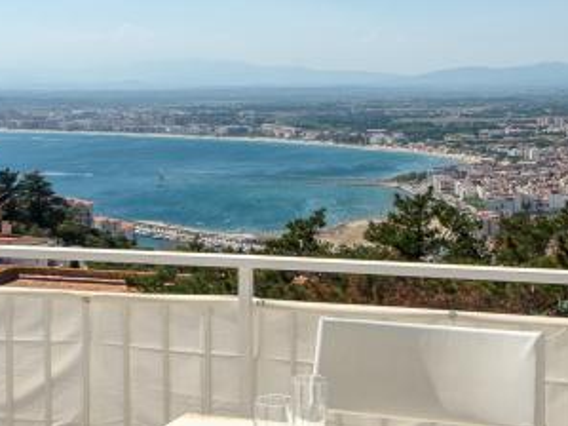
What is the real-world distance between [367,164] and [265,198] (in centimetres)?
271

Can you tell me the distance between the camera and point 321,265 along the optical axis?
9.72 ft

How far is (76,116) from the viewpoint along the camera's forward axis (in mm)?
30321

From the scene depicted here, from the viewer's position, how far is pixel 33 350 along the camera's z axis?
3.31 meters

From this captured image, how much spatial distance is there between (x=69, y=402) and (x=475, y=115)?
1952 centimetres

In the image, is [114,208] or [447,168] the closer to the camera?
[447,168]

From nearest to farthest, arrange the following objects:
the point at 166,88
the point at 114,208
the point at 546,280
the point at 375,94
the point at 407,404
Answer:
1. the point at 407,404
2. the point at 546,280
3. the point at 114,208
4. the point at 375,94
5. the point at 166,88

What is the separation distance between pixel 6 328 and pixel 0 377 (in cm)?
17

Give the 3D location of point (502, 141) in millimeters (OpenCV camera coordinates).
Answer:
(3609, -1187, 18365)

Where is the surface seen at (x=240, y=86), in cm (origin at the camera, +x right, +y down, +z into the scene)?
(-151, -431, 3680)

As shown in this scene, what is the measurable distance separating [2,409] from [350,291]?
3459 millimetres

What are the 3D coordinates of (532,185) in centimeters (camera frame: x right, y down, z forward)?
(300, -34, 1343)

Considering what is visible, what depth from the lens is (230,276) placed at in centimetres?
870

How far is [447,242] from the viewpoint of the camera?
1114 cm

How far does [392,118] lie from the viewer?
23.7m

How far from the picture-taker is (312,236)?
12.1 meters

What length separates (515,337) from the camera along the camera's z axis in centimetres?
224

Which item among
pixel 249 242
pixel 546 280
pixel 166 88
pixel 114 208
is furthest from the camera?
pixel 166 88

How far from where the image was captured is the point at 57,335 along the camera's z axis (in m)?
3.28

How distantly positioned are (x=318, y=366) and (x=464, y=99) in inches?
944

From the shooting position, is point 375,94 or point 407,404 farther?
point 375,94

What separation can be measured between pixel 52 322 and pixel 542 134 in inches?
634

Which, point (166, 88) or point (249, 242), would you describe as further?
point (166, 88)
